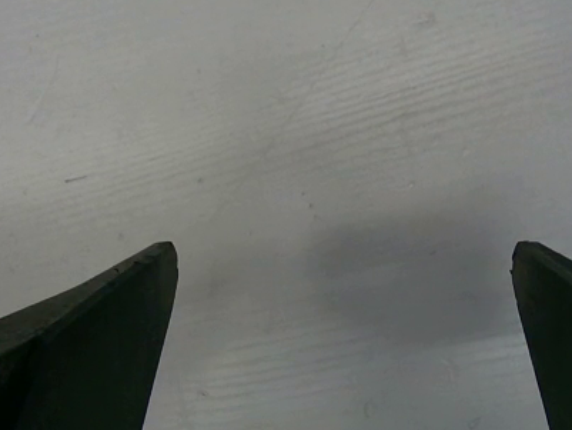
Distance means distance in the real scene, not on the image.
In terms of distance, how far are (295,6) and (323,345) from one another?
125 millimetres

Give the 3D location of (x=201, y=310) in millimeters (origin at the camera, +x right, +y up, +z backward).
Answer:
(-31, -36, -221)

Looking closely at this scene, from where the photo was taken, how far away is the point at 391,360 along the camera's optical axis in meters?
0.206

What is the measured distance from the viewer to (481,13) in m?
0.188

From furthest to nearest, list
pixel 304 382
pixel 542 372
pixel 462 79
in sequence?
pixel 304 382 → pixel 462 79 → pixel 542 372

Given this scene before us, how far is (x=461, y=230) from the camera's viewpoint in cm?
19.6

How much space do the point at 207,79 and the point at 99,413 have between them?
13.5 centimetres

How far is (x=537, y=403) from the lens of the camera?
0.196 metres

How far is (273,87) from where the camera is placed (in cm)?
20.7

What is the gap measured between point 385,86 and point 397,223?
0.050 meters

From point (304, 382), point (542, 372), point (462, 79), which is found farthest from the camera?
point (304, 382)

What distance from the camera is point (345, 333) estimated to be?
0.687 ft

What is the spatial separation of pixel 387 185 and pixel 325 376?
0.075 m

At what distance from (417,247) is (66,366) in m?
0.133

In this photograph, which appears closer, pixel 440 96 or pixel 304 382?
pixel 440 96

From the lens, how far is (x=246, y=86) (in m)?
0.209

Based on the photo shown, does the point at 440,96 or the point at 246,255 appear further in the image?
the point at 246,255

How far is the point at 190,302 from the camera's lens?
222 mm

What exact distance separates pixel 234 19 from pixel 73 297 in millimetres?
133

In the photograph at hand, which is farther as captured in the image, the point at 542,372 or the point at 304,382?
the point at 304,382

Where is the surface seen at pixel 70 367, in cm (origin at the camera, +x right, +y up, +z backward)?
(-3.5, -2.5, -9.8)

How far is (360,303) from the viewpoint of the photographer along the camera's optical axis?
0.207m

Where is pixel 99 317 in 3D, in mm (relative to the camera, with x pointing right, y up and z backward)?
(-34, -19, -108)
